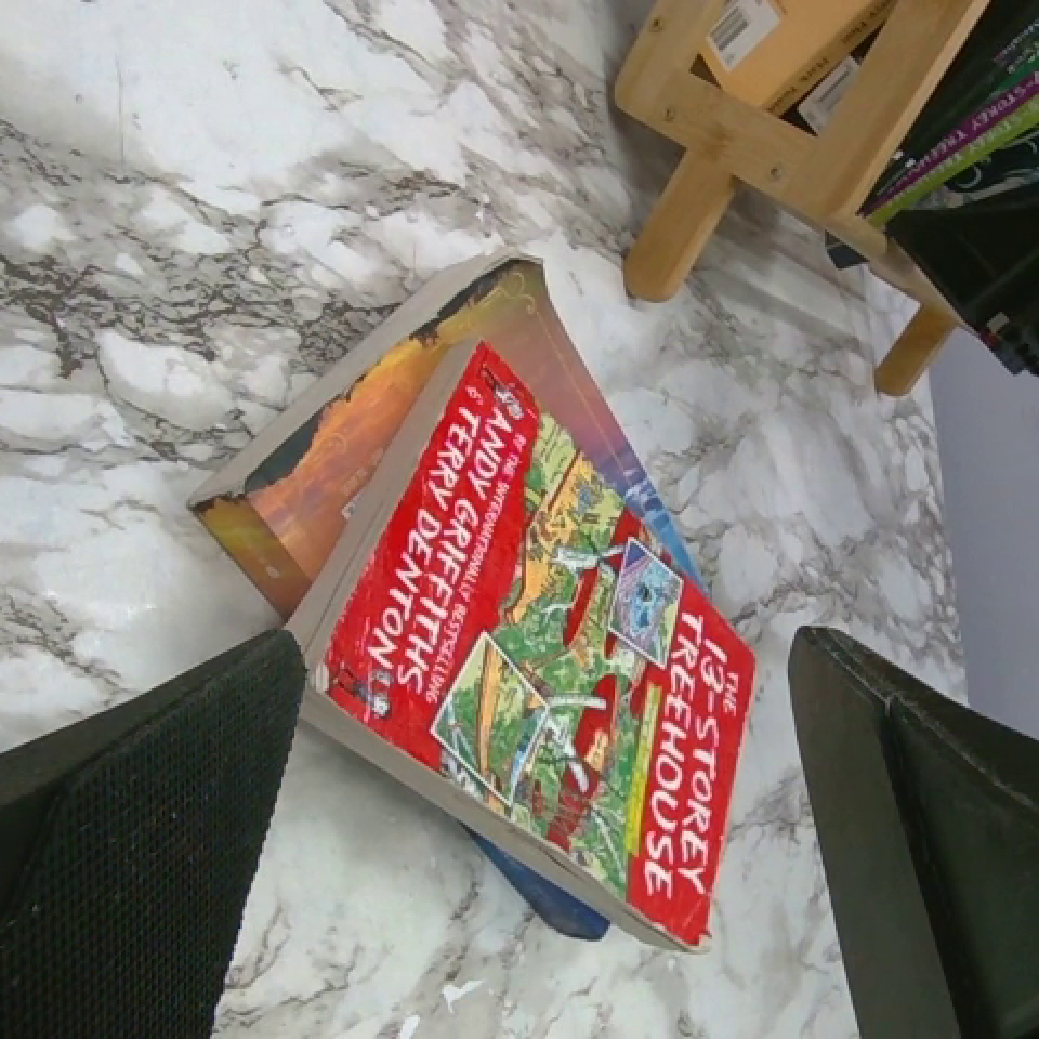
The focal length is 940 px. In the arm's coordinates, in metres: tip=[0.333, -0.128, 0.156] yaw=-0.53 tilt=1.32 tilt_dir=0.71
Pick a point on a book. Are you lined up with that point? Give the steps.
Book: at (531, 672)
Spot straight below the gripper: (102, 706)
Offset right in the image ≈ 0.113 m
Offset up in the image ≈ 0.016 m
Image right, in the arm's axes = (cos(yaw), sin(yaw)) = (cos(-0.53), sin(-0.53)) = (0.863, -0.506)
Image up, in the arm's axes = (-sin(yaw), cos(yaw)) = (0.506, 0.863)
Move = offset right × image right + offset up × image up = 0.113 × (0.863, -0.506) + 0.016 × (0.506, 0.863) = (0.106, -0.043) m
New position = tip + move = (0.333, -0.128) + (0.106, -0.043) = (0.439, -0.171) m
Length of the move = √(0.106² + (-0.043)²) = 0.114 m
Lined up (within 0.02 m)? 0.114 ≥ 0.02, so no
